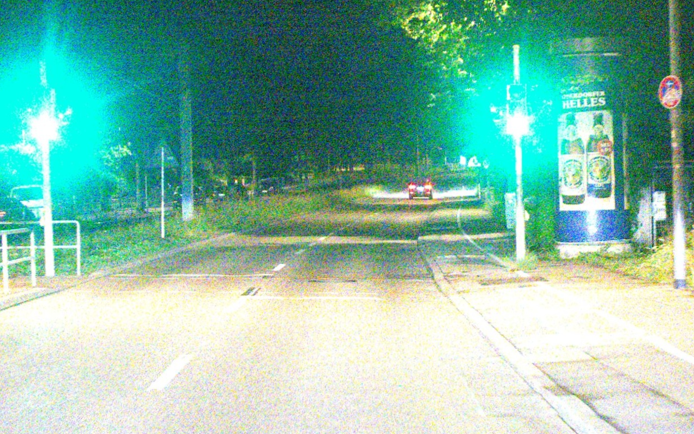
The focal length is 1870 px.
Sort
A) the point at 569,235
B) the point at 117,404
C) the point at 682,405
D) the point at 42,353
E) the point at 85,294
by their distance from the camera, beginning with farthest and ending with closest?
the point at 569,235 → the point at 85,294 → the point at 42,353 → the point at 117,404 → the point at 682,405

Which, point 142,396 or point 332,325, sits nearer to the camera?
point 142,396

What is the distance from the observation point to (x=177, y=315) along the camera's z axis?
22665 mm

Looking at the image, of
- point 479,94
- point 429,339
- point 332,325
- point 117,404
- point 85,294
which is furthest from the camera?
point 479,94

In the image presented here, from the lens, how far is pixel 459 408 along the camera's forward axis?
13519 millimetres

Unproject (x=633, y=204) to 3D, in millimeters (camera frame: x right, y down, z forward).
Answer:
(5405, -240, 35315)

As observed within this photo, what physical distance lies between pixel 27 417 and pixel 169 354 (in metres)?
4.83

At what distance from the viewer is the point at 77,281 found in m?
30.0

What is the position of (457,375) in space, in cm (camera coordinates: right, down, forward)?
(93, 133, 1572)

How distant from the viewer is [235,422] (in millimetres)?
12468

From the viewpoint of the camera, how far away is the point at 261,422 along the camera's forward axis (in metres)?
12.5

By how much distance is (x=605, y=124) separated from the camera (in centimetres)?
3516

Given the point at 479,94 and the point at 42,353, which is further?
the point at 479,94

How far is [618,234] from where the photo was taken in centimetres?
3520

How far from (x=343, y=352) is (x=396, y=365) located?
1.27 metres

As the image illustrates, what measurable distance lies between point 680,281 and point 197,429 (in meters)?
15.3

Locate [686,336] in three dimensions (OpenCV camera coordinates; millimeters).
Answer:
(3235, 1131, 17846)

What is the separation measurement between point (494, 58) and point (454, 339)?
110ft

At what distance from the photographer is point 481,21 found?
51.7 metres

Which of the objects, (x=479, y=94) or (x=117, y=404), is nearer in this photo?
(x=117, y=404)

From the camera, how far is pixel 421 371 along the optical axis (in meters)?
16.3

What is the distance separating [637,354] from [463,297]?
1019 cm

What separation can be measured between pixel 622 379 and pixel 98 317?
949 centimetres
